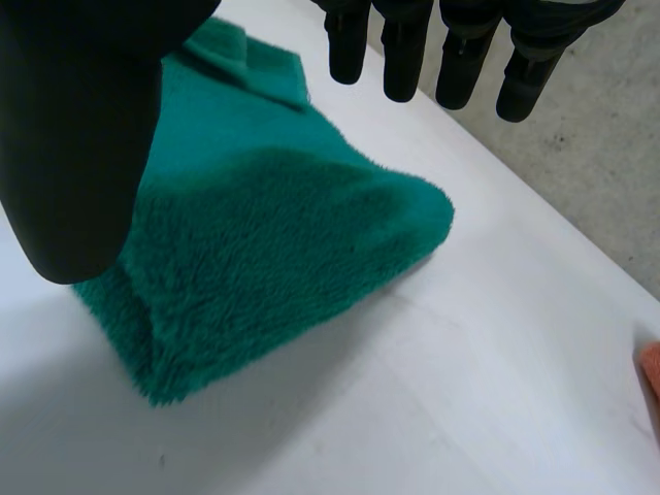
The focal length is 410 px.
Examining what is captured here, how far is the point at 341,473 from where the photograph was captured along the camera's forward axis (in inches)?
5.48

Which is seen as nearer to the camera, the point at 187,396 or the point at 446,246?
the point at 187,396

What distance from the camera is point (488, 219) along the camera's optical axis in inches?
15.58

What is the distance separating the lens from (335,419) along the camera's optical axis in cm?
15.3

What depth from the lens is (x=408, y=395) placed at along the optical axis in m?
0.18

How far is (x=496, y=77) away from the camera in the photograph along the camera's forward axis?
0.62 m

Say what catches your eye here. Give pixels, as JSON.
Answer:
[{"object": "cloth", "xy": [259, 249]}]

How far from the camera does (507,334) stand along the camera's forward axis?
263mm

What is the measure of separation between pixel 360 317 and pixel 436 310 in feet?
0.20

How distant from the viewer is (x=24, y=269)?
133 mm

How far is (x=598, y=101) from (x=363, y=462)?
2.010 ft

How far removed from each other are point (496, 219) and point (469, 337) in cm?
20.9

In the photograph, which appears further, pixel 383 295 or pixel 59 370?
pixel 383 295

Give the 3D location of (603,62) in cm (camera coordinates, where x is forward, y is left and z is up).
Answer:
(54.2, -37.4, 24.5)

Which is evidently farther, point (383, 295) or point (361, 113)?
point (361, 113)

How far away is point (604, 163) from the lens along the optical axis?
0.57 m

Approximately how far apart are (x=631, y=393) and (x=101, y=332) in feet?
1.16

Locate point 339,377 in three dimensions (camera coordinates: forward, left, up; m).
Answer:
(0.168, -0.006, -0.055)
